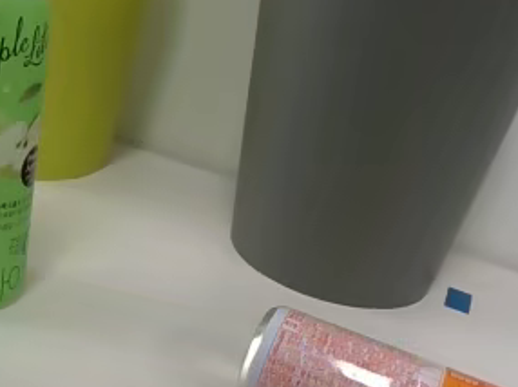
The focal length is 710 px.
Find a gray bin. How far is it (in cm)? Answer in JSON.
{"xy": [377, 93], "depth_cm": 40.6}
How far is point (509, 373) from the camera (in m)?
0.451
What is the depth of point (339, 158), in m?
0.432
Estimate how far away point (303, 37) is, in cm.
41.4
